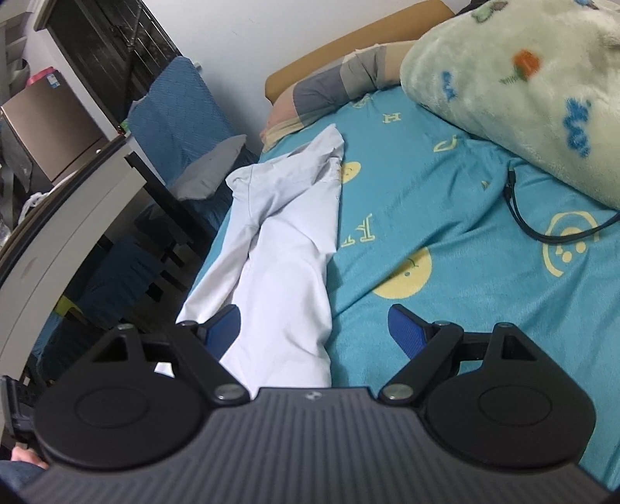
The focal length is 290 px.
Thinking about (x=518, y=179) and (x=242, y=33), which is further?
(x=242, y=33)

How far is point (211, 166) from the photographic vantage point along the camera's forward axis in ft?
3.466

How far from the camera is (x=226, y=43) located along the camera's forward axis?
1.063 meters

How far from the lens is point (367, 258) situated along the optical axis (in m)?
0.314

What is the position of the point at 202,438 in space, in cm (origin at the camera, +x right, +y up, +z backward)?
(-2.1, -3.7, -4.1)

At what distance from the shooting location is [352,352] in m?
0.244

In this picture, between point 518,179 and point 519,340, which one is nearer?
point 519,340

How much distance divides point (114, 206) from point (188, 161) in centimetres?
74.8

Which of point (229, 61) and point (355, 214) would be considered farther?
point (229, 61)

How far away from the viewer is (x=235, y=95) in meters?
1.258

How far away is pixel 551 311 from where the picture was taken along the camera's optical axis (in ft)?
0.580

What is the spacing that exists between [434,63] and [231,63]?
111.5cm

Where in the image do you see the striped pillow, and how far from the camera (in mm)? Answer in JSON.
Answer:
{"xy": [329, 89], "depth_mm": 763}

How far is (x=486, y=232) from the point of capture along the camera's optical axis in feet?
0.885

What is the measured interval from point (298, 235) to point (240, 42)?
116.0 centimetres

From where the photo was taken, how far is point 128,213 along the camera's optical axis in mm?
1349

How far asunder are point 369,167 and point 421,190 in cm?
12.9

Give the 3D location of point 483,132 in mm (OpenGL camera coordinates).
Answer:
(252, 163, -356)
